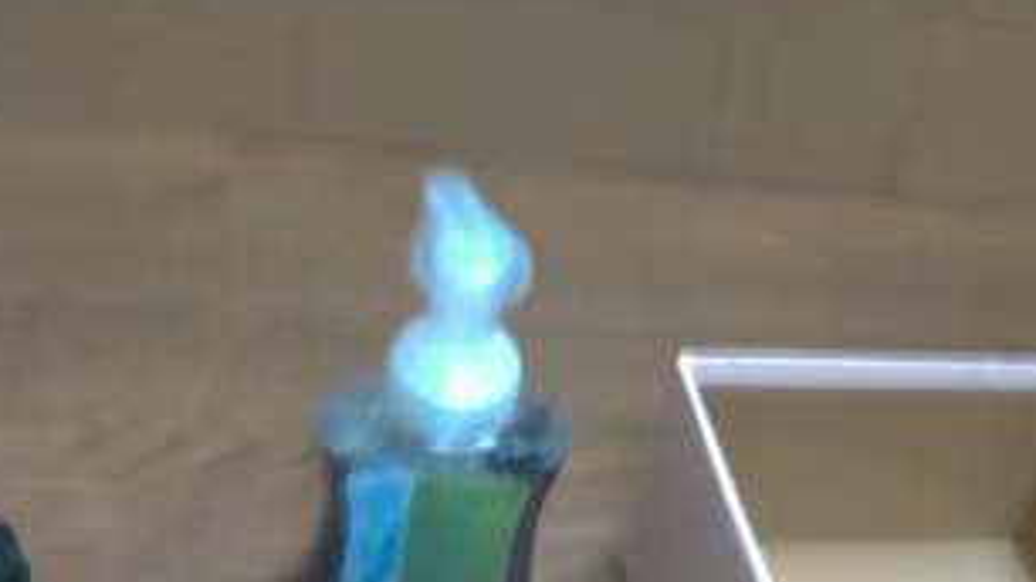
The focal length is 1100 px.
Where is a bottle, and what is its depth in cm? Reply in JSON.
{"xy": [441, 438], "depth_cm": 33.1}
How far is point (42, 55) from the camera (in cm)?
60.6
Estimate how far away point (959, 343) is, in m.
0.619
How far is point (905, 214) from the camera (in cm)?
73.8
